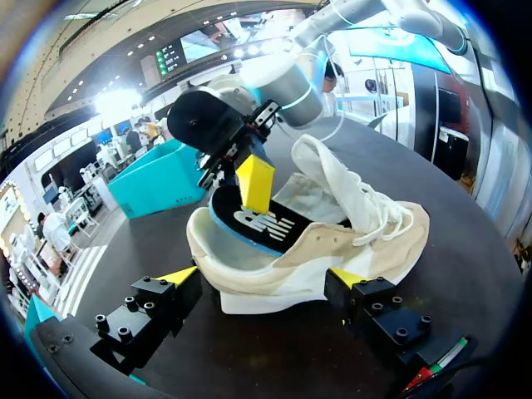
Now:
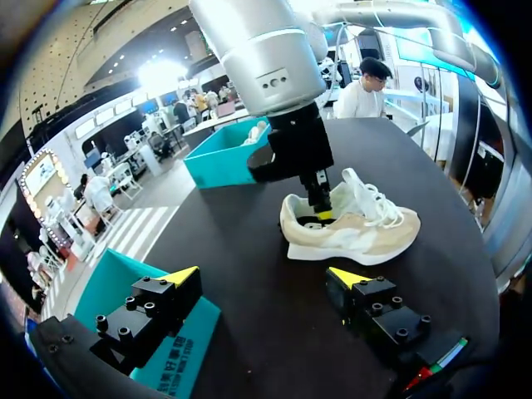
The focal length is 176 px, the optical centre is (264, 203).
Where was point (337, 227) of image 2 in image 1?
[297, 260]
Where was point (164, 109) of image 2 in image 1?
[117, 139]
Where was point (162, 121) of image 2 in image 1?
[116, 152]
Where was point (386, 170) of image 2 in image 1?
[353, 164]
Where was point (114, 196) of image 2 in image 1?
[73, 234]
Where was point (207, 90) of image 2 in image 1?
[159, 117]
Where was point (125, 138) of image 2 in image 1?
[81, 171]
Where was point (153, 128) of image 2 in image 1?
[107, 159]
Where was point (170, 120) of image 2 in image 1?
[124, 150]
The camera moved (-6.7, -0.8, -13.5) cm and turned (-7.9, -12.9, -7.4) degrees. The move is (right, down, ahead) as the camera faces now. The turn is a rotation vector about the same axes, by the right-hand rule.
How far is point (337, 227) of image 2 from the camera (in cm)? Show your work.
Match in image 1: (297, 260)
Lens distortion: too large to triangulate
Estimated depth: about 25.2 cm
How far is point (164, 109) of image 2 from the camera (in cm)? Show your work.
Match in image 1: (117, 139)
Lens distortion: too large to triangulate
Estimated depth: about 458.5 cm
